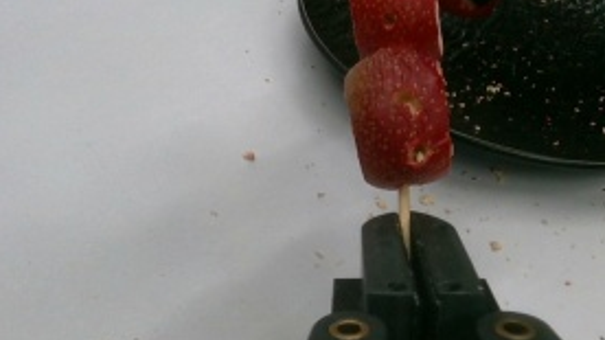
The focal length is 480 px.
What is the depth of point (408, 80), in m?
0.09
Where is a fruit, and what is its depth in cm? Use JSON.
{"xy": [395, 82], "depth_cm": 8.6}
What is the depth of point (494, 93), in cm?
20.7
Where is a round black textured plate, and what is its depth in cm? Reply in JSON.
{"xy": [595, 77], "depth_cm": 22.3}
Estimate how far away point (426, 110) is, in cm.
8.7
